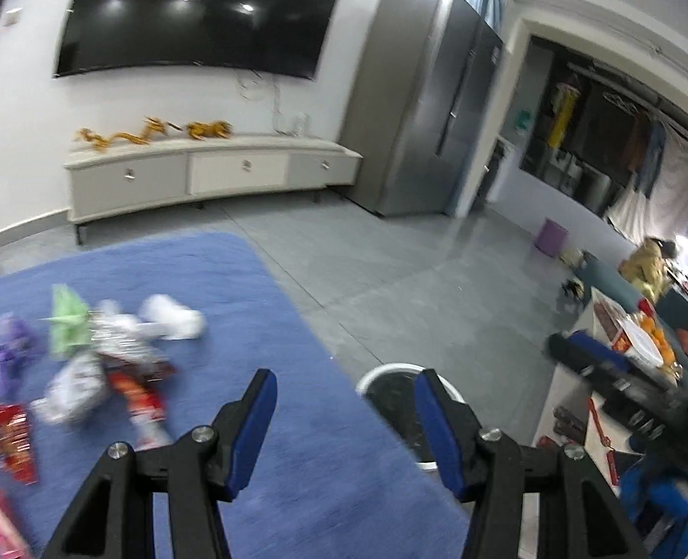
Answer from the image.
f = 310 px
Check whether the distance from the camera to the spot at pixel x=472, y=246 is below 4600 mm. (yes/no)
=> yes
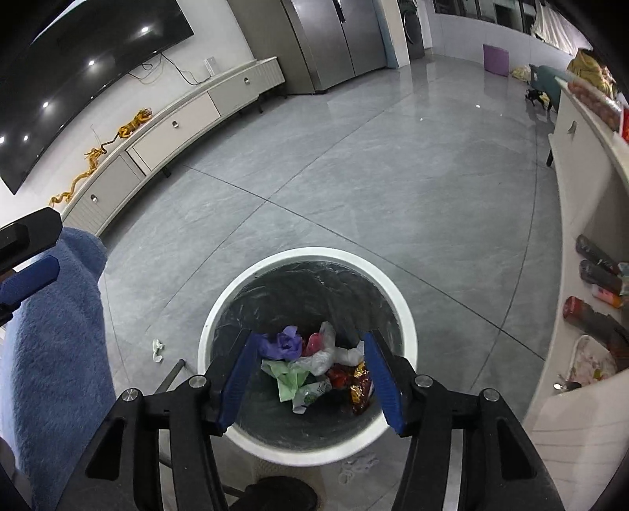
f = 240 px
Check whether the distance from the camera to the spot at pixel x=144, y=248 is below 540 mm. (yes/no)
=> no
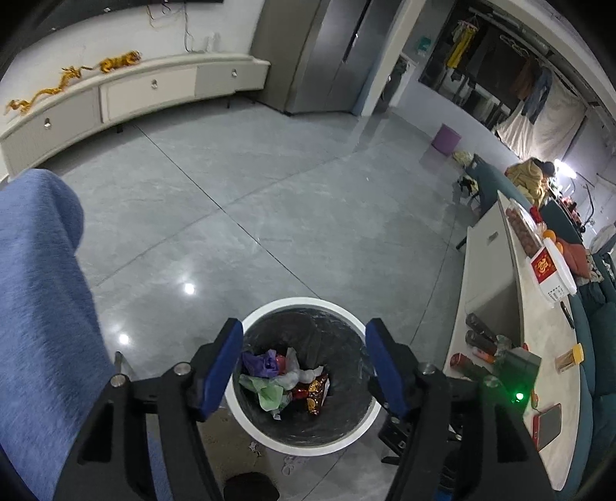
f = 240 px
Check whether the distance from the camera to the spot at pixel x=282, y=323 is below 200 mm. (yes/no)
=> no
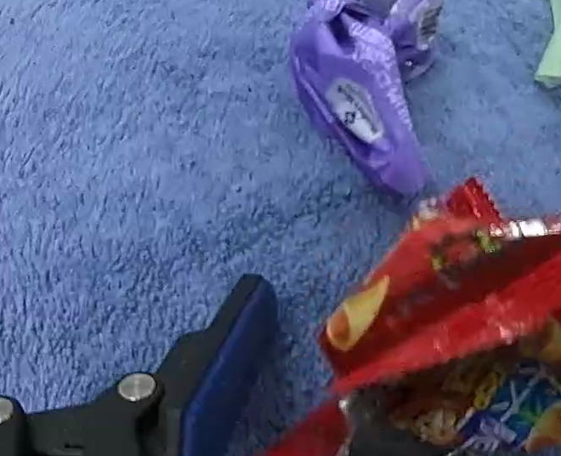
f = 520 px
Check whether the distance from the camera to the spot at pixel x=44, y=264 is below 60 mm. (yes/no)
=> no
